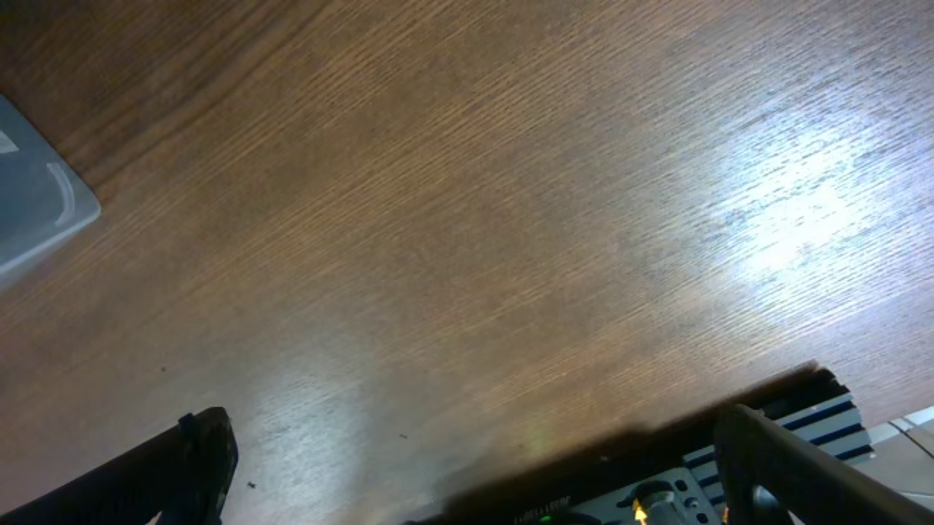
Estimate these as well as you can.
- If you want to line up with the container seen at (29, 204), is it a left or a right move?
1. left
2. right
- 1
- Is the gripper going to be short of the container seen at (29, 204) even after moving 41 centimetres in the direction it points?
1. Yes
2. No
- 2
